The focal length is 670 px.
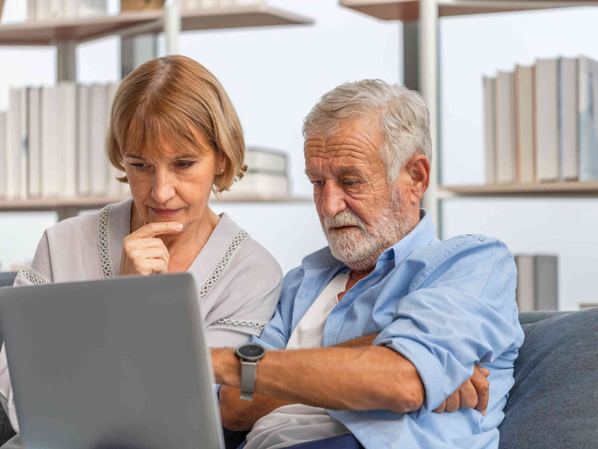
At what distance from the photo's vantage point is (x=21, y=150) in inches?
98.0

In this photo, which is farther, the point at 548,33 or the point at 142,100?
the point at 548,33

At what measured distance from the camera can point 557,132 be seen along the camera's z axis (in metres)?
2.02

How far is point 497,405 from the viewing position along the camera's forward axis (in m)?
1.25

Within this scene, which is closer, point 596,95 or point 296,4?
point 596,95

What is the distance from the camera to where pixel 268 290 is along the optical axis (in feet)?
4.71

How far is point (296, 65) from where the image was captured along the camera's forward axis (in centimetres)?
278

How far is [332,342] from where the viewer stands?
1290mm

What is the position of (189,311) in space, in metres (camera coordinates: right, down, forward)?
(-0.14, 0.11, 0.85)

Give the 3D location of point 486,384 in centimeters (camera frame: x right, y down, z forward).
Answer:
(32, 27, 114)

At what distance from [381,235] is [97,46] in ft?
6.68

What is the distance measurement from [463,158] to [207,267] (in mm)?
1411

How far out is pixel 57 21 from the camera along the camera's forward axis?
8.08ft

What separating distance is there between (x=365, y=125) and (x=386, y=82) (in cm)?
19

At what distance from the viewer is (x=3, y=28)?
8.26 ft

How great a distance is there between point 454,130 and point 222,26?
0.94 meters

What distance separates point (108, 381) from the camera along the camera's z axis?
0.91 metres

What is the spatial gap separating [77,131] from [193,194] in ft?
4.13

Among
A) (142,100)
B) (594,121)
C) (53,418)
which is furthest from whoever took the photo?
(594,121)

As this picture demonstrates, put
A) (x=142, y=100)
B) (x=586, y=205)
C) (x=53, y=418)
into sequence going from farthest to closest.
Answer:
1. (x=586, y=205)
2. (x=142, y=100)
3. (x=53, y=418)

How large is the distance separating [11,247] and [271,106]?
137 centimetres

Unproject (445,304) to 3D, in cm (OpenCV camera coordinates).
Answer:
(24, 13, 109)

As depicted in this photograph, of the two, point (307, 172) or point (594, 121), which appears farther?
point (594, 121)
